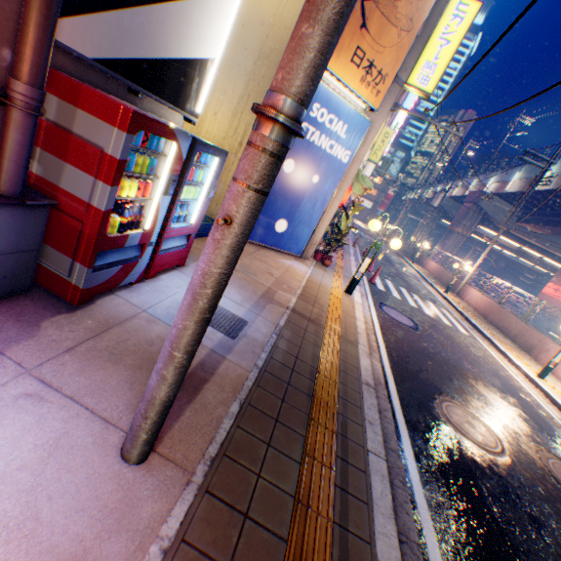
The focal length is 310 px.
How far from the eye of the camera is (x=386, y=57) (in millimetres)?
8131

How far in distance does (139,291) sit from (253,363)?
1.81 meters

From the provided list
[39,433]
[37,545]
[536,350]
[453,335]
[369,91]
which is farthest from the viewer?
[536,350]

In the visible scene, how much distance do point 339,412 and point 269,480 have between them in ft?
4.92

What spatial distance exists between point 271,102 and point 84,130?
7.41 ft

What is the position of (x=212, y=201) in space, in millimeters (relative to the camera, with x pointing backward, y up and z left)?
(-8185, 2087, 1816)

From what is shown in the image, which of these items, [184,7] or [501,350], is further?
[501,350]

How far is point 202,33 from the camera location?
13.1 ft

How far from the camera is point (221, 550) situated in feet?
6.38

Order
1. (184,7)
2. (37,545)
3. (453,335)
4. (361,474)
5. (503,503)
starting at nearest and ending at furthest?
(37,545) < (361,474) < (184,7) < (503,503) < (453,335)

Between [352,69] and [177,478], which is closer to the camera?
[177,478]

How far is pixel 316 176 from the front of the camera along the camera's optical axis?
29.2 ft

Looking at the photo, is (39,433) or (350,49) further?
(350,49)

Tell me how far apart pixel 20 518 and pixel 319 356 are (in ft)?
12.5

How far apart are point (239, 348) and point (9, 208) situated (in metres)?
2.73

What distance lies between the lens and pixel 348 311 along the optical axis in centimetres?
761

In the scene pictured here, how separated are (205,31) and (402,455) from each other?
19.7ft

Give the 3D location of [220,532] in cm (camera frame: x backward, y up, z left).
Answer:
(-203, -165, 39)

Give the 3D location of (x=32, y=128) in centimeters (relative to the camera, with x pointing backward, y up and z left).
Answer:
(-244, 123, 200)

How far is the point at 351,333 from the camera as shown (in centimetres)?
641

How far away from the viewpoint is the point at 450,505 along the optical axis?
3.60 meters

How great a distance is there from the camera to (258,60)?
720cm

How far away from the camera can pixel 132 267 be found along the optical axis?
387cm
